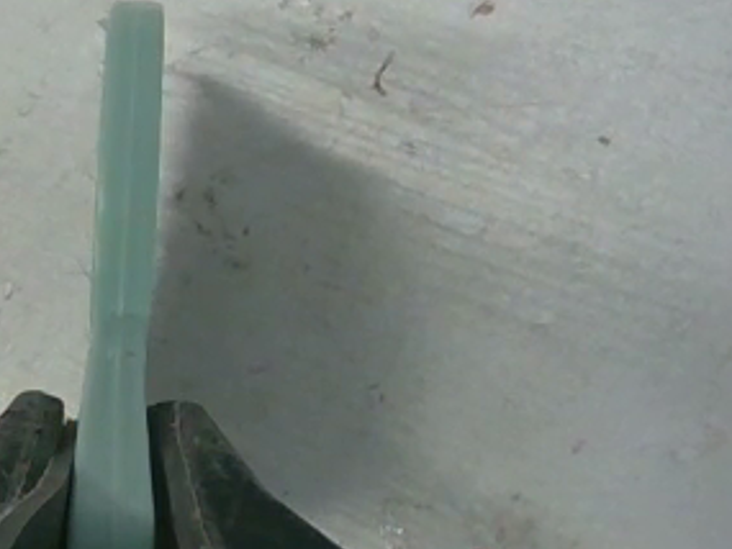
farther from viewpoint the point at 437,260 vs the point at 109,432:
the point at 437,260
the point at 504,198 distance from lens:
27.4 cm
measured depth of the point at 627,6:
27.2 cm
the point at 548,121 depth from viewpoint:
27.3 cm
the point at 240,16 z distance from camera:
29.3 cm
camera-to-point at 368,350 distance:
27.9 cm
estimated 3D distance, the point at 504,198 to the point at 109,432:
17.0 cm
